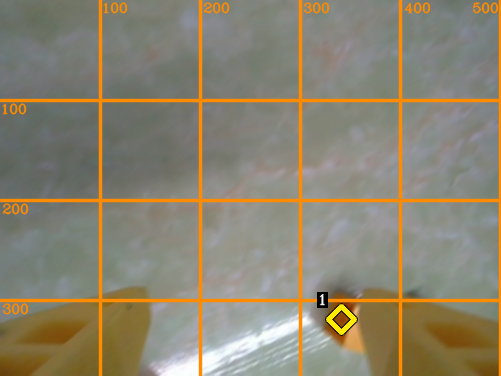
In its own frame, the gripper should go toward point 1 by 2.6in right and 5.0in down.
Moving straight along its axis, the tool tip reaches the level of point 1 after 3.4in.
